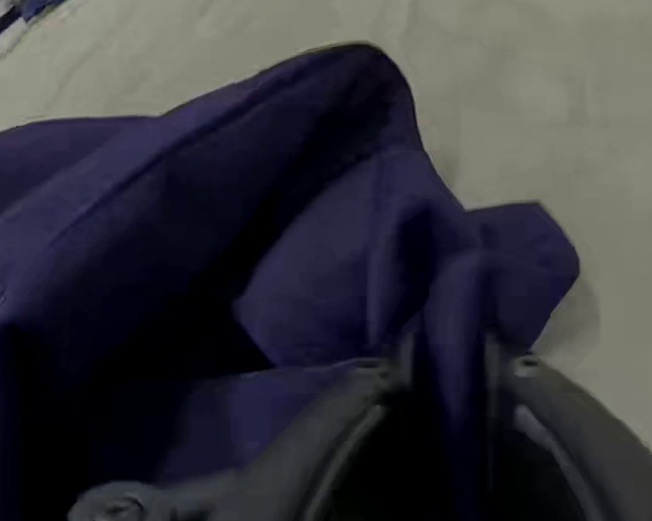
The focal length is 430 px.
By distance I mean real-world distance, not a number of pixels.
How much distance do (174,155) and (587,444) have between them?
126 mm

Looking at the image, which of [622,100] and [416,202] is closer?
[416,202]

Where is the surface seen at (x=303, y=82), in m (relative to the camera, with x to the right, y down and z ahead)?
(-0.009, -0.054, 0.126)

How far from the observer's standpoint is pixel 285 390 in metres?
0.127

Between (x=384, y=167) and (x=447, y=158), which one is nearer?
(x=384, y=167)

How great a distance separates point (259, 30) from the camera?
0.868 feet

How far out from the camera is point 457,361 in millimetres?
97

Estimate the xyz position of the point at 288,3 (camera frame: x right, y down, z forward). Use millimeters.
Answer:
(-37, -180, 276)

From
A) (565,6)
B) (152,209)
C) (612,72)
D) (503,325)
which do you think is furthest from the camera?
(565,6)

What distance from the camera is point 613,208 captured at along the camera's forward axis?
12.3 cm

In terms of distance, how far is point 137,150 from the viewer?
130 millimetres

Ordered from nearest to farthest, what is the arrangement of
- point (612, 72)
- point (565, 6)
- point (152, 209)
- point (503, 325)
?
point (503, 325) → point (152, 209) → point (612, 72) → point (565, 6)

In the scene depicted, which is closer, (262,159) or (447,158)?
(262,159)

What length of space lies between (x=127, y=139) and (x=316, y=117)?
6.7 cm

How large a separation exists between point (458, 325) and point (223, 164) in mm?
82

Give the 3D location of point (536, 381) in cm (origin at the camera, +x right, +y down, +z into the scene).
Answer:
(4.0, 2.6, 7.8)

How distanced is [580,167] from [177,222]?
13.9cm

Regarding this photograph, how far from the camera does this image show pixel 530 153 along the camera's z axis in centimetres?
14.5

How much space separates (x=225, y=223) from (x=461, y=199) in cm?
8.1

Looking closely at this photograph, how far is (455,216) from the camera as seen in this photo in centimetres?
11.5

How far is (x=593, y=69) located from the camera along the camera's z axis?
15.3cm

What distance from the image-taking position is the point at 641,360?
10.0 cm
